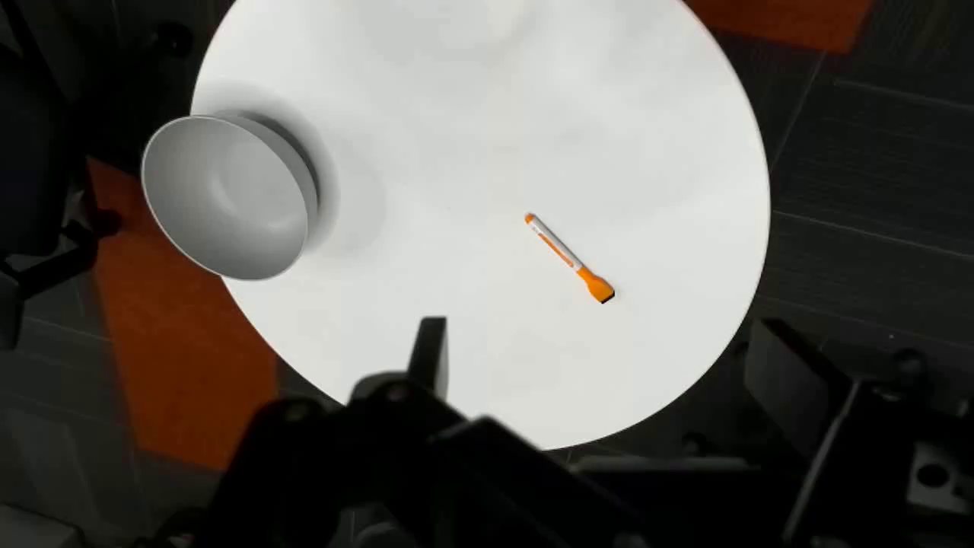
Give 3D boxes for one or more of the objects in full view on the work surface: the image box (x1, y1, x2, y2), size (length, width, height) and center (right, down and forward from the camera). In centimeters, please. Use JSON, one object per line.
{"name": "gray bowl", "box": [142, 116, 317, 280], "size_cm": [18.5, 16.7, 5.0], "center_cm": [-25.8, -8.2, 59.1]}

